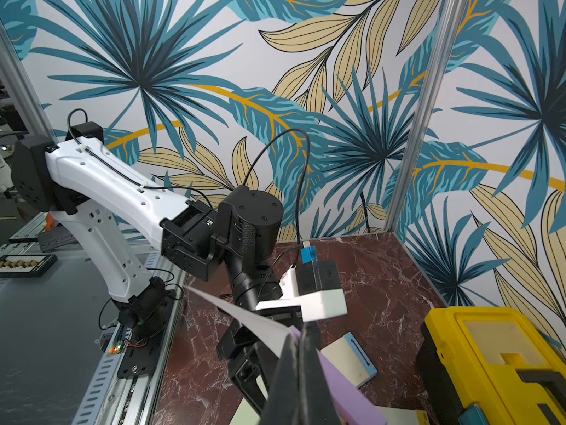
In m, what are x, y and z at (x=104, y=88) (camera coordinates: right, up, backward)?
(-0.423, 0.275, -0.591)

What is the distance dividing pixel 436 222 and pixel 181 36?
2.632 feet

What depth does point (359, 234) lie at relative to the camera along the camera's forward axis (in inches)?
33.87

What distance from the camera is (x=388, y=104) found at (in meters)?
0.67

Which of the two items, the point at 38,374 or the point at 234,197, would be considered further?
the point at 38,374

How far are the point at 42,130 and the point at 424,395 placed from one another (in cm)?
103.7

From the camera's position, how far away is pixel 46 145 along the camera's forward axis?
1.069ft

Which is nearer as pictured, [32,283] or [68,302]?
[68,302]

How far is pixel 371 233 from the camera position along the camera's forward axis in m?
0.86

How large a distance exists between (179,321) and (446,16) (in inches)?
37.90

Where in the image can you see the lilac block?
(345,390)

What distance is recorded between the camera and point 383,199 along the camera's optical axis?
2.831 ft

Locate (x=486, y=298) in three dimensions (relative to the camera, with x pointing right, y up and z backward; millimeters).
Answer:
(483, -189, -538)

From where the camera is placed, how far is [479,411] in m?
0.33

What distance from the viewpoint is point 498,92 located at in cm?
47.7

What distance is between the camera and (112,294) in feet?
1.59

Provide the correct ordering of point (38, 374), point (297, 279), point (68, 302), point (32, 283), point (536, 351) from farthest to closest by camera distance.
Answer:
point (32, 283)
point (68, 302)
point (38, 374)
point (536, 351)
point (297, 279)

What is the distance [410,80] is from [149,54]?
0.67 meters
